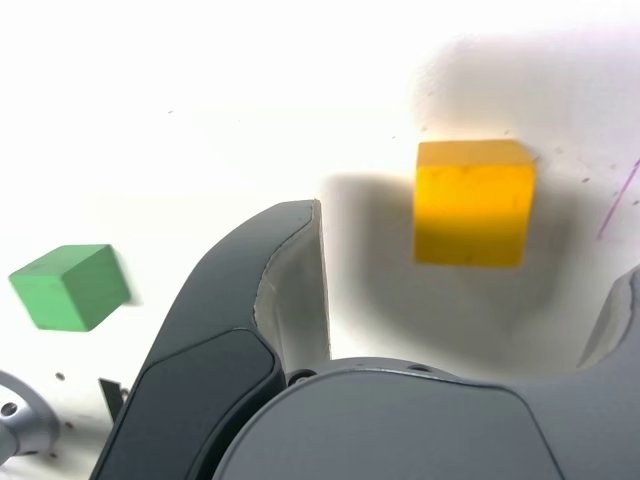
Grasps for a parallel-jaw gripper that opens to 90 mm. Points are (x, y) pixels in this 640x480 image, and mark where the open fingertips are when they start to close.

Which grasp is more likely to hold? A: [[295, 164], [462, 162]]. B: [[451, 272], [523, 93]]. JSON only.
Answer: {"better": "B", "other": "finger_hits_object"}

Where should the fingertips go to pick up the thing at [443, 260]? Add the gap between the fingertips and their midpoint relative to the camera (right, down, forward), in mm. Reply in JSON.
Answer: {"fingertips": [[390, 189], [542, 193]], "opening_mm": 62, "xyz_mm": [63, -21, 167]}

